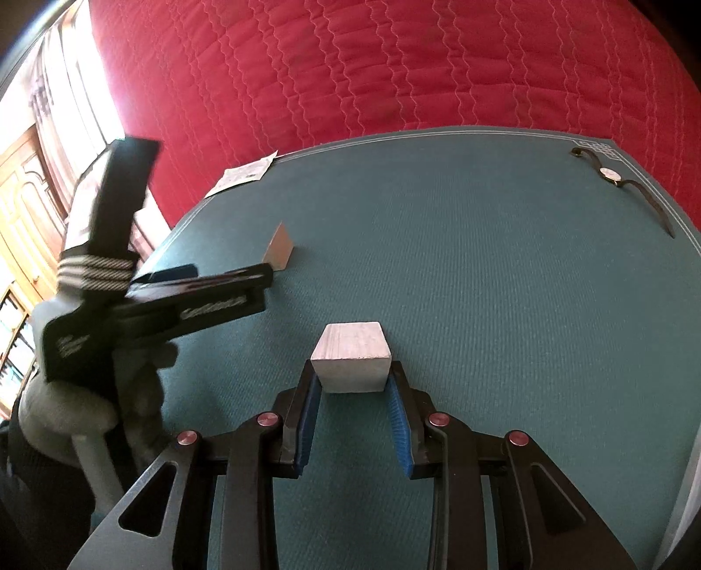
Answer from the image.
> Checking: how far is the pale wooden block seen at <350, 362> from my camera right now? Round it.
10 centimeters
> hey which is further back, the surface at <307, 498> or the surface at <345, 256>
the surface at <345, 256>
> Depth estimate for the surface at <225, 237>, please. Round it.
30 centimeters
